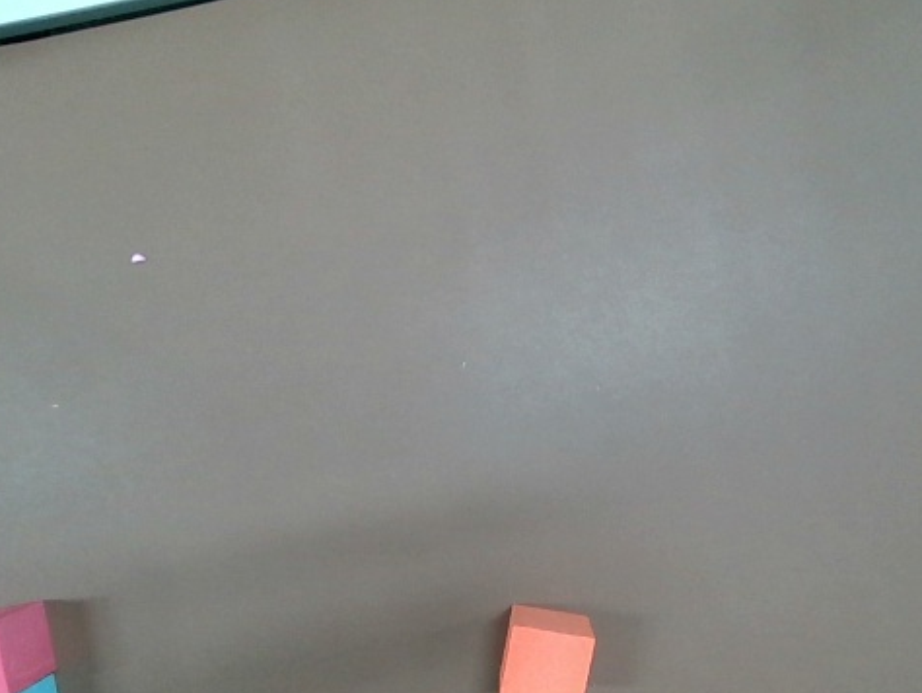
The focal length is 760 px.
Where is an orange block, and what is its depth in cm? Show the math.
Position in the image: (545, 674)
Edge pixels: (504, 652), (590, 666)
Size in the image = sqrt((590 - 504)^2 + (666 - 652)^2) = 87 px
Real size: about 6.4 cm
Depth = focal length * real size / size in the image = 760 * 6.4 / 87 = 55.9 cm
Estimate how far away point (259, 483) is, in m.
0.605
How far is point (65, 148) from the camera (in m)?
0.591
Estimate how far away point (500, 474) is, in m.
0.602
